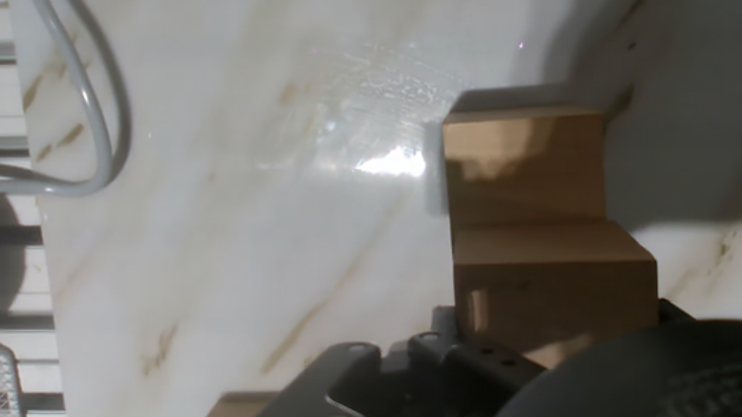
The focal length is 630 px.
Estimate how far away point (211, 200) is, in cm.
31.0
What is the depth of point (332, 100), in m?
0.30
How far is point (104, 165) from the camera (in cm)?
29.7
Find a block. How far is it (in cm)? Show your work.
Location: (554, 281)
Opposite edges: (456, 300), (656, 289)
Span in pixels = √((656 − 456)² + (300 − 289)²) = 200 px
True span ≈ 5.3 cm
Distance = focal length × true span ÷ span in pixels = 630 × 5.3 ÷ 200 = 16.7 cm
